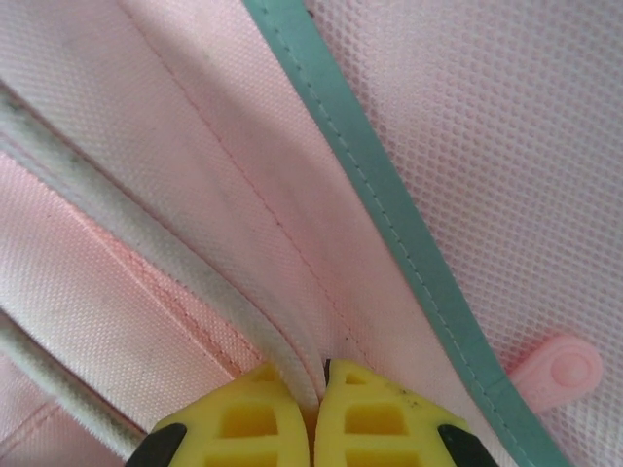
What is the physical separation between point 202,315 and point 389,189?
0.173 ft

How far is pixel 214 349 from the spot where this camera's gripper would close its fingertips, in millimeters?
27

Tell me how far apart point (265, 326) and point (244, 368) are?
0.016 meters

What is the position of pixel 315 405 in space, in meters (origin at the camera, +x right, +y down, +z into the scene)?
(0.001, 0.030, 0.069)

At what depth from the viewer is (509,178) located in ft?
0.302

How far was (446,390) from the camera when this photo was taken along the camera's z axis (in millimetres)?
104

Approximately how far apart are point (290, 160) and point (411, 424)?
0.063 meters

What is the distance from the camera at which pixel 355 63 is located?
0.090 meters

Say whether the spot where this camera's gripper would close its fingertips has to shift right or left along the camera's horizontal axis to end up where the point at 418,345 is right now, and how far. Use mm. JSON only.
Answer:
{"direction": "right", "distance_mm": 28}

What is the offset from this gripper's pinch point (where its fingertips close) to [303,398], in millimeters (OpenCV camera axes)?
(-2, -6, -23)

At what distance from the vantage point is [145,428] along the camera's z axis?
0.289 ft

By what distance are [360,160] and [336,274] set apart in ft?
0.096

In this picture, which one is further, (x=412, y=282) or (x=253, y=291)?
(x=412, y=282)

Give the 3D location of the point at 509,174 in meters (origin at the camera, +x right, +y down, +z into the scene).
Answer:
(0.048, -0.015, 0.092)

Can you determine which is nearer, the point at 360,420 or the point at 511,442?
the point at 360,420

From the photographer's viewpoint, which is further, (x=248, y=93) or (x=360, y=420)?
(x=248, y=93)

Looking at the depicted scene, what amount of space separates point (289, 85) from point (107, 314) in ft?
0.219

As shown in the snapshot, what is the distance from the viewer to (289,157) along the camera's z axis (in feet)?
0.309

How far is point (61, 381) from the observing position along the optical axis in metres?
0.084

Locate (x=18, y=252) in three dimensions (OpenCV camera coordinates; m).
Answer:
(-0.062, 0.003, 0.080)

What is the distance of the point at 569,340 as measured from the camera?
99 mm

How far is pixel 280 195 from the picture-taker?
0.092 meters

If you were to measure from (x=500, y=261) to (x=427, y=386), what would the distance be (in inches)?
1.53

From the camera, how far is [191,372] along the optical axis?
0.273 ft

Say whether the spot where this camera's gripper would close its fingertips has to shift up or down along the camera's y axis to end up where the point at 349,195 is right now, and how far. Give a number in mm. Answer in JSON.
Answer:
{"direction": "up", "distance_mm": 46}
